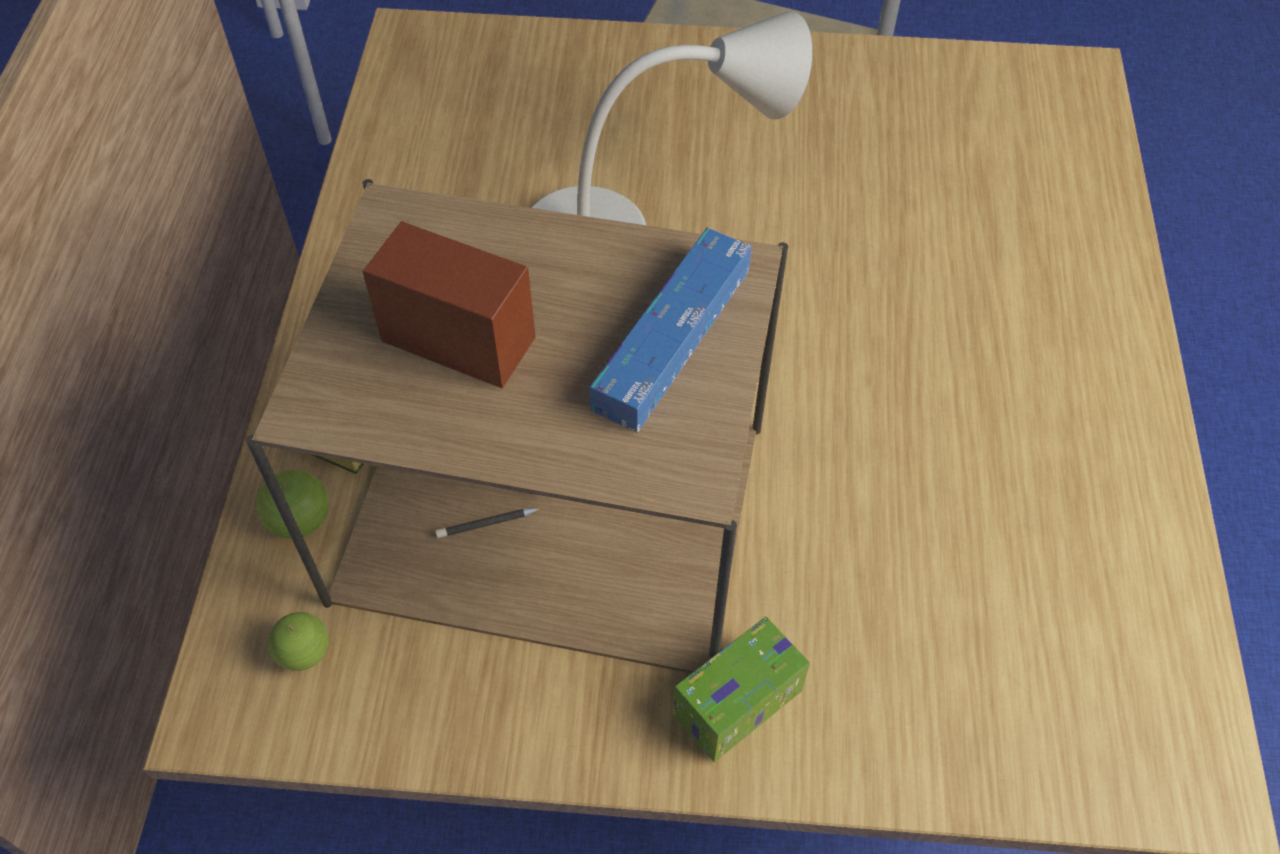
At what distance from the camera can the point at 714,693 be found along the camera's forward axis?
1.21 m

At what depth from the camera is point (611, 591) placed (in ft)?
4.43

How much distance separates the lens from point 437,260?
41.98 inches

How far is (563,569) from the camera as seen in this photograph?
4.475 ft

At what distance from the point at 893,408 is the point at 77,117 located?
105.5 cm

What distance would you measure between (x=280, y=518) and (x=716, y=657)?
19.25 inches

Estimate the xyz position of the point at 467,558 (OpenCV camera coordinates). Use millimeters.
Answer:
(-188, 144, 1371)

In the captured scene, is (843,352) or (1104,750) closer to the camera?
(1104,750)

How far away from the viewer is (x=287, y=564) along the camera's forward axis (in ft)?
4.51

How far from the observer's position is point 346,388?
1.11m

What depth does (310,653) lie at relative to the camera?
1272 millimetres

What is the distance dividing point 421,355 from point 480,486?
0.32m

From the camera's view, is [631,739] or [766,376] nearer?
[631,739]

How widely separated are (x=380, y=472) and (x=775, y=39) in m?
0.67

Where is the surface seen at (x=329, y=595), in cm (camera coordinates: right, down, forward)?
(-33.0, 17.9, 133.5)

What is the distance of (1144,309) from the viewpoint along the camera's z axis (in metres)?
1.58

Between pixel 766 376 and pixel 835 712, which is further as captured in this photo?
pixel 766 376
